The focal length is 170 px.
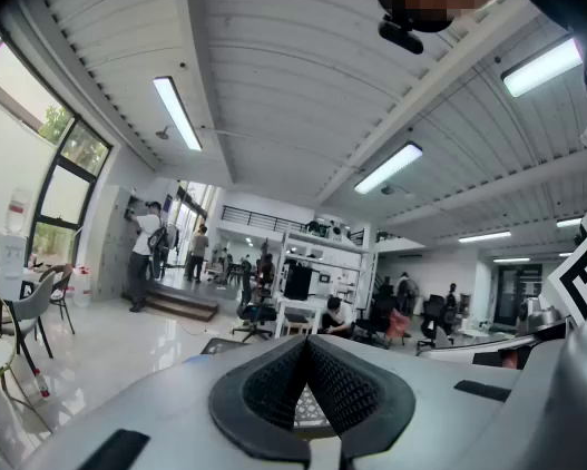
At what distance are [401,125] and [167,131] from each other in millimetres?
3270

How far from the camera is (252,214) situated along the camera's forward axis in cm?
505.0

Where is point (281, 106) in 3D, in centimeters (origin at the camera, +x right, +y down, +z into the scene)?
(-15.3, -146.6, 169.6)

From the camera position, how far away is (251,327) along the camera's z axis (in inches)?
92.71

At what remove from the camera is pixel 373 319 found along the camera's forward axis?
270.5 cm

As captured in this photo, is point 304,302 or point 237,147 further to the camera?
point 237,147

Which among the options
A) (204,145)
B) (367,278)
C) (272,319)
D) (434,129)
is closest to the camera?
(434,129)

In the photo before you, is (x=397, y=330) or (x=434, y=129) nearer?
(x=434, y=129)

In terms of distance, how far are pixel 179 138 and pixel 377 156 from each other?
121.76 inches

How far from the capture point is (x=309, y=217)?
17.181 feet

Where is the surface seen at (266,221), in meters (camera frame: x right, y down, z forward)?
(-0.805, -0.426, 5.075)

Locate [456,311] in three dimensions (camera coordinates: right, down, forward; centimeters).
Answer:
(298.2, 133.6, 211.3)

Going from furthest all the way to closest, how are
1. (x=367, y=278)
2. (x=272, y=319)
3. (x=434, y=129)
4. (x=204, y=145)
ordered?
(x=367, y=278)
(x=204, y=145)
(x=272, y=319)
(x=434, y=129)

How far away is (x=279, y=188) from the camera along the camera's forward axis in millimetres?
3648

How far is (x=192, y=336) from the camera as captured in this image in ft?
6.02

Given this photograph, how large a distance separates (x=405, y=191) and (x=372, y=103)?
1.49 meters

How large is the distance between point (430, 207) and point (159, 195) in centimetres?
600.5

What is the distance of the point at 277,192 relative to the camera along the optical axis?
364.4cm

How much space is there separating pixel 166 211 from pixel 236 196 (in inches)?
80.72

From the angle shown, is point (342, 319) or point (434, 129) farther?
point (342, 319)

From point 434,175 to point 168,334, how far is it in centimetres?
432.7

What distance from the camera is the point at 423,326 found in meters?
2.45

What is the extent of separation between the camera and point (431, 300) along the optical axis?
99.93 inches
